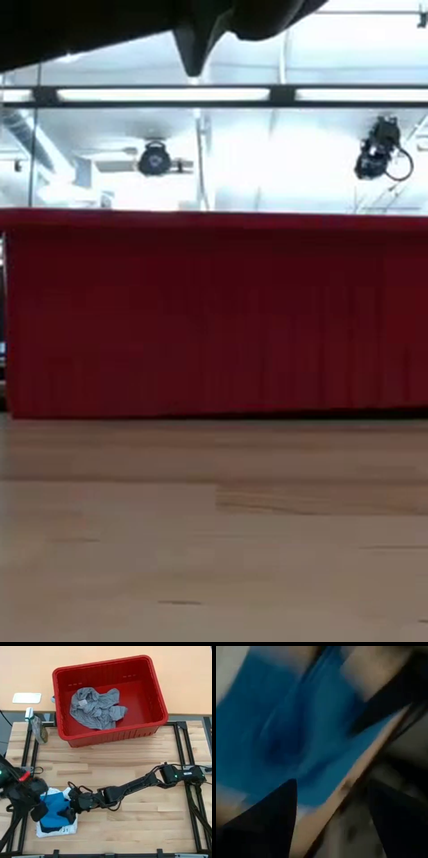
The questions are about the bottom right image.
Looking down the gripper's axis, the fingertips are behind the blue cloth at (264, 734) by 17.6 cm.
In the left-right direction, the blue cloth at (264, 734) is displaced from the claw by 9.1 cm left.
